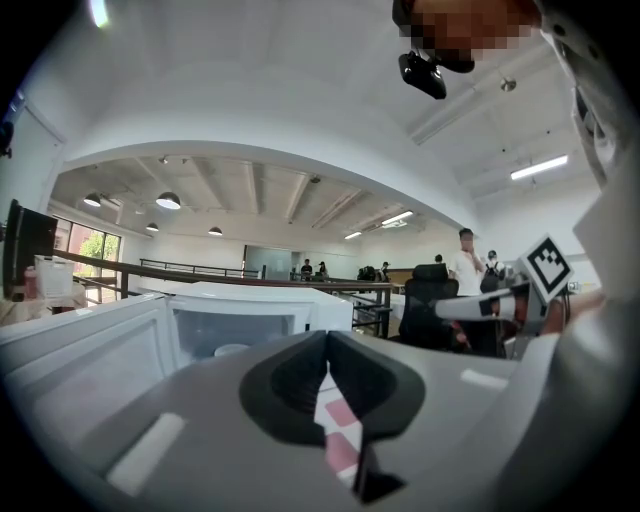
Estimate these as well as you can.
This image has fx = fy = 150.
Q1. Depth-wise, the spot at pixel (251, 130) or the spot at pixel (186, 246): which comes first?
A1. The spot at pixel (251, 130).

Q2. What's the camera depth reading for the spot at pixel (441, 267)? No need to be exact. Don't use digits.
A2. One hundred eighteen centimetres.

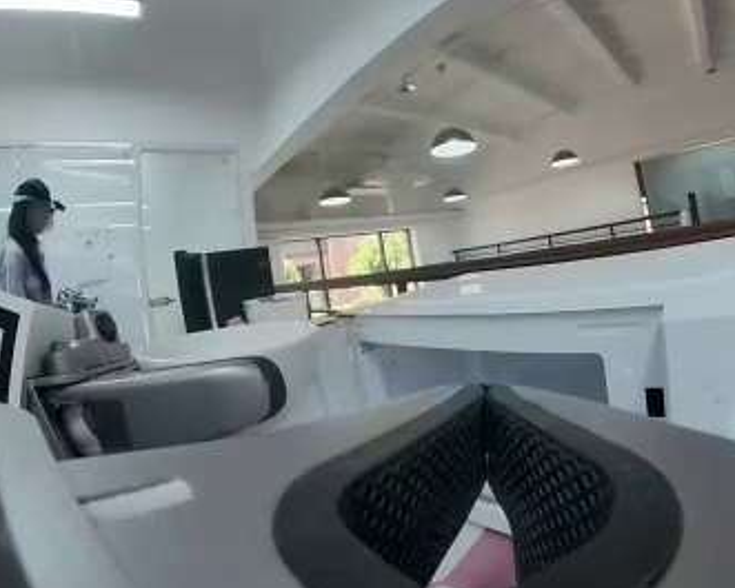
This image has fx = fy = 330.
Q3. Depth-wise, the spot at pixel (309, 107) or the spot at pixel (396, 229): which comes first?
A3. The spot at pixel (309, 107).

Q4. What's the camera depth reading for the spot at pixel (400, 47)? No need to be exact. Don't use digits.
A4. One hundred fifty-two centimetres.

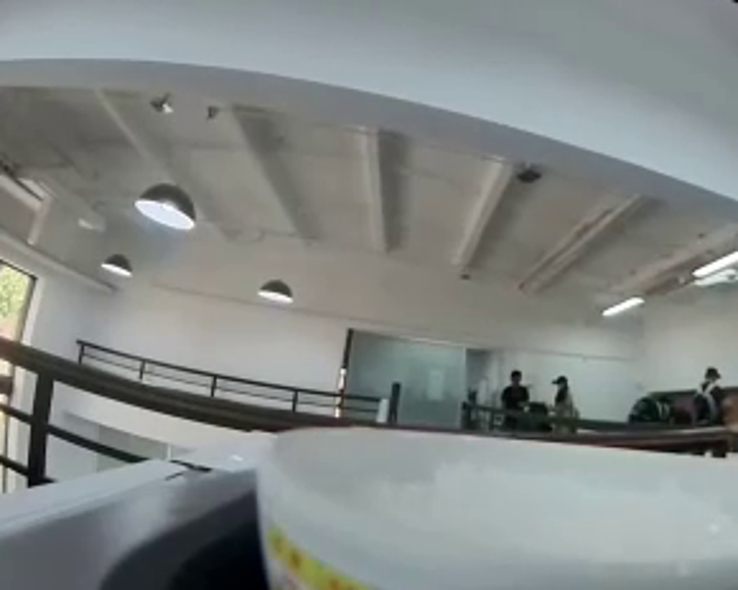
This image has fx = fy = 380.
Q5. Depth-wise, the spot at pixel (629, 34) or the spot at pixel (441, 273): which comes first?
A5. The spot at pixel (629, 34).

Q6. What's the camera depth reading for the spot at pixel (642, 161)? No need to be exact. Don't use digits.
A6. One hundred thirty-seven centimetres.

